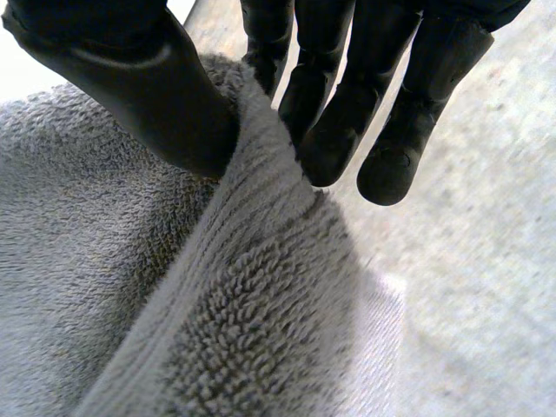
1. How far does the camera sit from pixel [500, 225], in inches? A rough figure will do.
23 in.
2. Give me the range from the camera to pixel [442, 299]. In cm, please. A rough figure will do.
62 cm.
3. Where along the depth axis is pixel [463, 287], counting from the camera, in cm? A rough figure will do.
61 cm.
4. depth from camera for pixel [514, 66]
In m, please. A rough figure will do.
0.58 m.
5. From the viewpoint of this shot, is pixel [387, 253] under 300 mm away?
No.
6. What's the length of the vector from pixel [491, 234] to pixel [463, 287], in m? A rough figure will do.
0.11 m.
